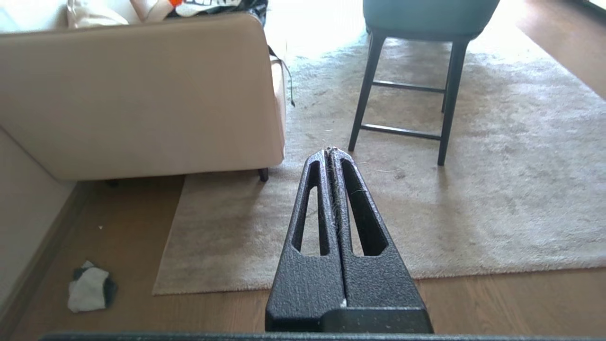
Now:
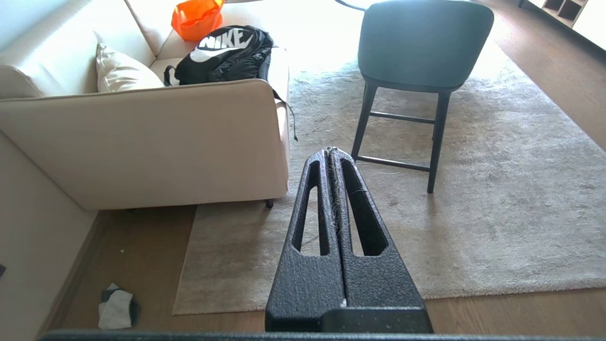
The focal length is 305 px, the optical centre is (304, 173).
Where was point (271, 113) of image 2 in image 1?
[262, 58]
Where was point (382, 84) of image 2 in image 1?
[390, 33]
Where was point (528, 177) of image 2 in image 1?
[548, 149]
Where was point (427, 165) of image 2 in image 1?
[438, 135]
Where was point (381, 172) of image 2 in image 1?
[386, 144]
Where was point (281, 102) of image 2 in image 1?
[277, 59]
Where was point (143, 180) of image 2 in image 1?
[121, 143]
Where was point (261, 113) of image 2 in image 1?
[251, 57]
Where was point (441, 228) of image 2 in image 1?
[454, 201]
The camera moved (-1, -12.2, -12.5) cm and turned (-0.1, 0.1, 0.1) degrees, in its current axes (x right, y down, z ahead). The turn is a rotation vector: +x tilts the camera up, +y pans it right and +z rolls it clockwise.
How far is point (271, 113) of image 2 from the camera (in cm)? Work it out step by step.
In image 1: (262, 58)
Lens distortion: small
Corrected for the turn = (262, 58) rotated by (0.1, -0.1, -0.1) degrees = (261, 57)
Disparity in y = 57 - 113 = -56 px
Pixels from centre = 57 - 173 = -116 px
Depth = (focal length × move down - pixels from centre × move ahead) / disparity = (305 × (-12.2) - (-116) × (-12.5)) / (-56) = (-3721 - 1450) / (-56) = -5171 / (-56) = 92.3 cm
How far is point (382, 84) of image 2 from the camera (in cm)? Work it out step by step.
In image 1: (390, 33)
Lens distortion: small
Corrected for the turn = (390, 33) rotated by (0.1, -0.1, -0.1) degrees = (389, 32)
Disparity in y = 32 - 84 = -52 px
Pixels from centre = 32 - 173 = -141 px
Depth = (focal length × move down - pixels from centre × move ahead) / disparity = (305 × (-12.2) - (-141) × (-12.5)) / (-52) = (-3721 - 1762.5) / (-52) = -5483.5 / (-52) = 105.5 cm
